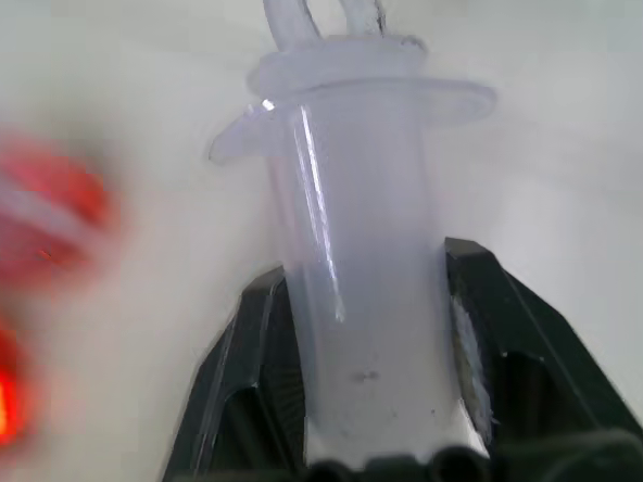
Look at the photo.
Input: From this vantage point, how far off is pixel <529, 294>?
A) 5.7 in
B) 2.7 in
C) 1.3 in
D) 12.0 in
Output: B
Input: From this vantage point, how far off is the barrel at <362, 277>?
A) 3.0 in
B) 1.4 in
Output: A
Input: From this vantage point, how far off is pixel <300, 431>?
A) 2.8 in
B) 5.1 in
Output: A
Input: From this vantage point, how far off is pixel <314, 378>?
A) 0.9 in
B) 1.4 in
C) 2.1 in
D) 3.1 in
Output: D
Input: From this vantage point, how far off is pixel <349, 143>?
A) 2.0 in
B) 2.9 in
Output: B
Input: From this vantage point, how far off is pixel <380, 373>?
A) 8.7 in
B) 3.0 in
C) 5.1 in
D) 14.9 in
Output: B
